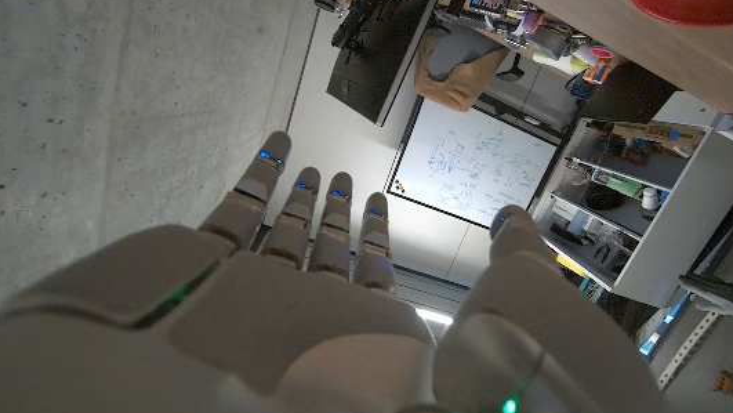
Q: So is the spot at pixel (487, 206) further from the camera than 4.4 m, would you say?
A: no
Q: Estimate the camera's range to the spot at pixel (22, 169). (Unit: metres) Reply in plain English.
A: 0.40 m, roughly.
Q: The spot at pixel (245, 133) and the spot at pixel (693, 239): which is further from the camera? Reply in plain English.
A: The spot at pixel (693, 239) is the more distant one.
Q: Tell me the distance between the camera and the spot at pixel (460, 119). (Unit: metres) Reply in plain English.
A: It's 2.18 m away.
Q: For the log: distance between the spot at pixel (39, 72) and the spot at pixel (460, 119) (metres)? Reply in plain English.
A: Roughly 2.14 m.
